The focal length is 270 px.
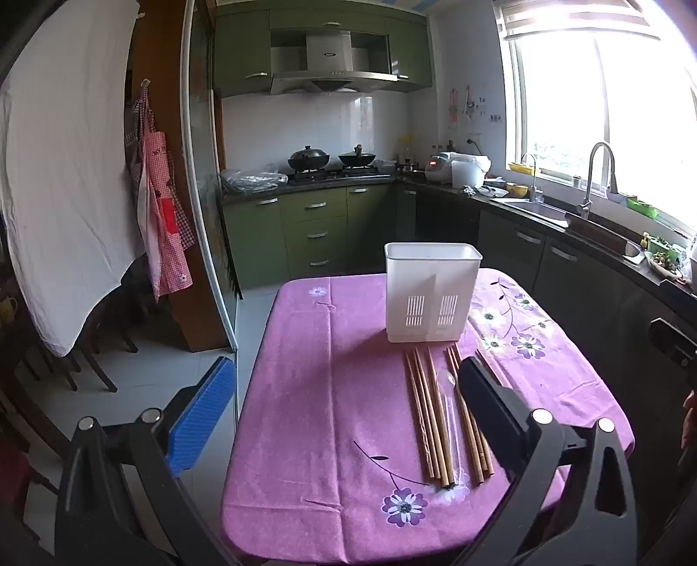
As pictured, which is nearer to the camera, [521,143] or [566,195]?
[566,195]

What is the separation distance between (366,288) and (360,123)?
2.11m

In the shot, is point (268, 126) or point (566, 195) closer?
point (566, 195)

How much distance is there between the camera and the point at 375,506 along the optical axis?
21.3cm

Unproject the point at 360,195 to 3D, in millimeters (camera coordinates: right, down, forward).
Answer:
(110, -661, 1886)

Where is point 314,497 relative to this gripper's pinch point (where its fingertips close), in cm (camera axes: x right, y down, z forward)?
(-3.4, 19.7, 9.4)

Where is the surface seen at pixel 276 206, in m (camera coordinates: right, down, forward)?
(-0.479, -0.545, 1.753)

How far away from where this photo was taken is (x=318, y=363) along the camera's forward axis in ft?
1.36

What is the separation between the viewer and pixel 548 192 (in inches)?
47.17

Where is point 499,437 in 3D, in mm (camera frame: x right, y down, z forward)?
(50, 50, 67)

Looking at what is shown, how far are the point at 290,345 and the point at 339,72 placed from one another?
1.97m

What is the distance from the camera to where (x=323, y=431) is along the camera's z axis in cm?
30.5

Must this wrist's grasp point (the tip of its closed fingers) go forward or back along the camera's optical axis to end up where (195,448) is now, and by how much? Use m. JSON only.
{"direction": "back", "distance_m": 0.062}

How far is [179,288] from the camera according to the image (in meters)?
1.11

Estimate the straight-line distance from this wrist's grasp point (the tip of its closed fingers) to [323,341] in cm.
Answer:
34.2

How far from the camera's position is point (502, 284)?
0.60 metres

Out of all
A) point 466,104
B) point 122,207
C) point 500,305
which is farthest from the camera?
point 466,104

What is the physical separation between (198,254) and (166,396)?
31.79 inches

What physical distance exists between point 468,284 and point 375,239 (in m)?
1.75

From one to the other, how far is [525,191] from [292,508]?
1720 millimetres

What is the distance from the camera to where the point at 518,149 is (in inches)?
55.69

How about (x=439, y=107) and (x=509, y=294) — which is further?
(x=439, y=107)

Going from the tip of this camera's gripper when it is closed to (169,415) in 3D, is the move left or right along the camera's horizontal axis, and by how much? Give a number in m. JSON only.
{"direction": "left", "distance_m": 0.056}

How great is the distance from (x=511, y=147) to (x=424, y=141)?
2.911 feet

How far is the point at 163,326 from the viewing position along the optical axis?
167.5 centimetres

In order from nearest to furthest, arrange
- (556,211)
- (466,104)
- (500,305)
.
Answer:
(500,305)
(556,211)
(466,104)

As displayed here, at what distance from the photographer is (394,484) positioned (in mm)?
235
